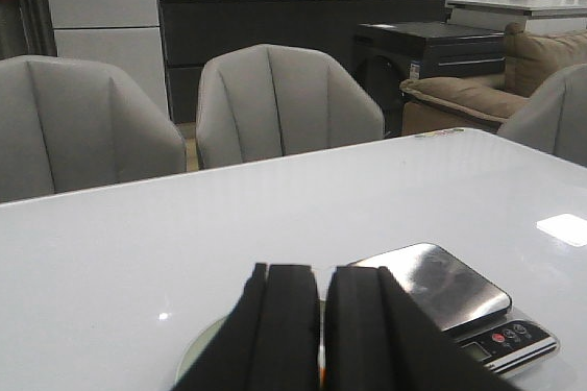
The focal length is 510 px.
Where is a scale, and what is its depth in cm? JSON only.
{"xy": [470, 309], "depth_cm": 50.9}
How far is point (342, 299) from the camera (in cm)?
10.4
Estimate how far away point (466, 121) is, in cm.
177.8
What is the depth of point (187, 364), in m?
0.444
